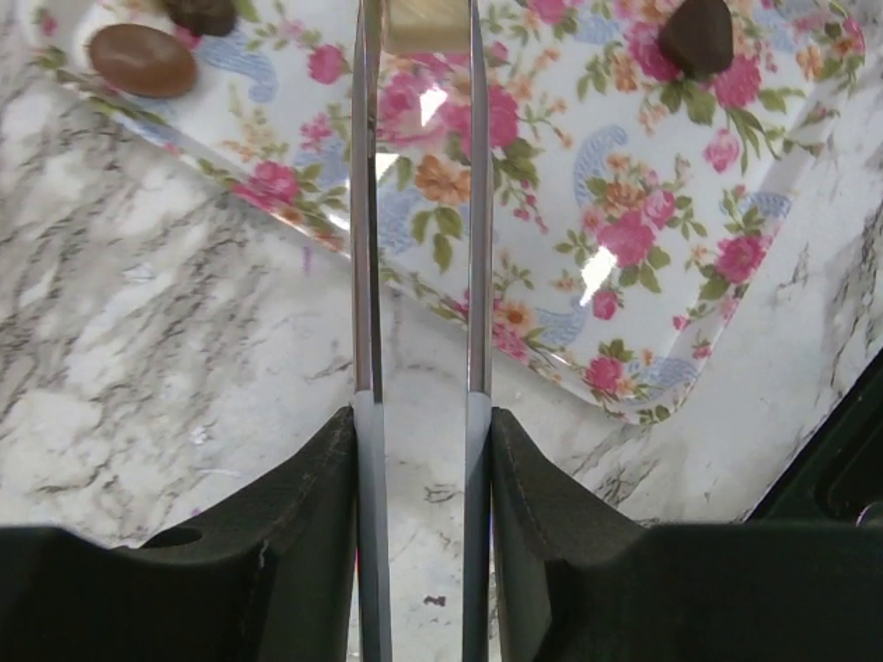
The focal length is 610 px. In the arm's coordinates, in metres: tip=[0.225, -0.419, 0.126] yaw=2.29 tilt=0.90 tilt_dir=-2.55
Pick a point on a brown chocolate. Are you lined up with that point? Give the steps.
Brown chocolate: pixel (138, 55)
Going straight down, the gripper lands at: (391, 392)
Gap right in the image ≈ -0.094 m
Gap up in the image ≈ 0.123 m
Image right, in the arm's axes = (cos(yaw), sin(yaw)) = (cos(2.29), sin(2.29)) = (-0.659, 0.752)
Image up, in the arm's axes = (-sin(yaw), cos(yaw)) = (-0.752, -0.659)
Move = gap right × image right + gap up × image up = -0.094 × (-0.659, 0.752) + 0.123 × (-0.752, -0.659) = (-0.031, -0.152) m
New position = tip + move = (0.225, -0.419) + (-0.031, -0.152) = (0.194, -0.571) m
Length of the move = √((-0.031)² + (-0.152)²) = 0.155 m
Lined up (within 0.02 m)? 0.155 ≥ 0.02, so no
